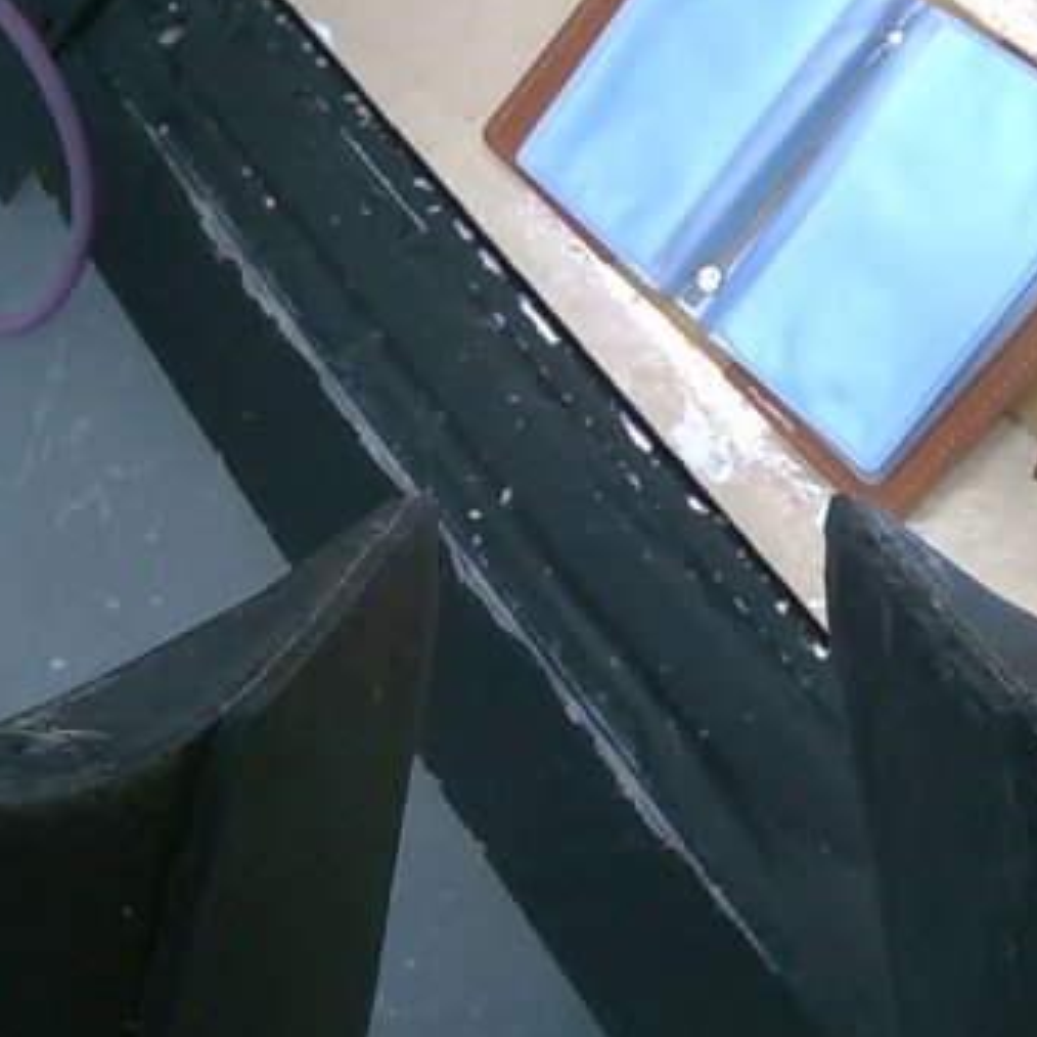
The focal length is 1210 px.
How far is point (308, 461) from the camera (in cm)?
35.8
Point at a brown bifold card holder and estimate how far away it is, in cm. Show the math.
Location: (878, 216)
Opposite edges: (726, 373), (983, 32)
Span in the image = √((983 - 726)² + (373 - 32)²) = 427 px
True span ≈ 10.0 cm
Depth = focal length · true span / span in the image = 1210 · 10.0 / 427 = 28.3 cm
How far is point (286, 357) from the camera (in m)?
0.364
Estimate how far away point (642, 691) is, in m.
0.308
